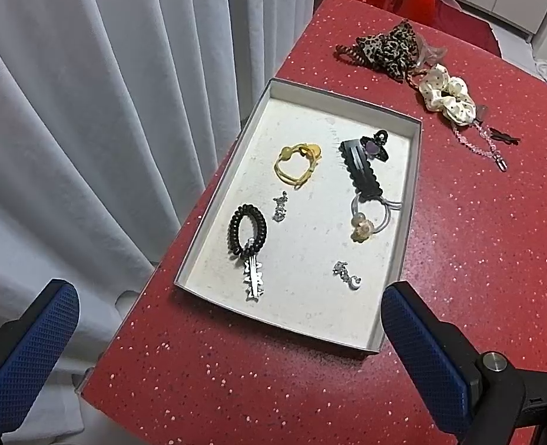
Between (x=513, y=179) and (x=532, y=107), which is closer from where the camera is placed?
(x=513, y=179)

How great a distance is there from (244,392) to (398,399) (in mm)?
156

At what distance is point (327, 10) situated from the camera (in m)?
0.574

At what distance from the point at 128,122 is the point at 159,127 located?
0.110 metres

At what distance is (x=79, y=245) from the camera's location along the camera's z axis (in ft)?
1.827

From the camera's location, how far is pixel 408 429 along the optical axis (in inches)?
12.35

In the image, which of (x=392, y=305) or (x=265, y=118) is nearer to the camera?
(x=392, y=305)

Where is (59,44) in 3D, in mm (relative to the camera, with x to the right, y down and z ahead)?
(-224, -184, 301)

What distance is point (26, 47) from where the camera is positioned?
10.92 inches

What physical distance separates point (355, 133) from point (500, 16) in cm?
173.7

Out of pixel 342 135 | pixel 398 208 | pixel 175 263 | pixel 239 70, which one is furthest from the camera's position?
pixel 239 70

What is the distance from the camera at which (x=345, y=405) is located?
0.326 meters

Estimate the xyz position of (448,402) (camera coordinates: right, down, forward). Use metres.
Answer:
(0.044, 0.045, 0.074)

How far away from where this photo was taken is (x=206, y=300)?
363 mm

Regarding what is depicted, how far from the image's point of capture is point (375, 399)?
0.328 metres

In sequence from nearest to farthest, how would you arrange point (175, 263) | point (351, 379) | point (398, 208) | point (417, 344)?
point (417, 344), point (351, 379), point (175, 263), point (398, 208)

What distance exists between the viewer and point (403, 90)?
49.3cm

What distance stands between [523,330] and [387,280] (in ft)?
0.658

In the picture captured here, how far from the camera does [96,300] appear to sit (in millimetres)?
696

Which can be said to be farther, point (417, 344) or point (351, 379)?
point (351, 379)

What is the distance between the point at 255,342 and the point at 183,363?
75 millimetres

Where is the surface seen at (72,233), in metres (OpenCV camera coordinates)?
(-0.318, 0.024, 0.518)

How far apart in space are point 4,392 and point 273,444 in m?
0.310
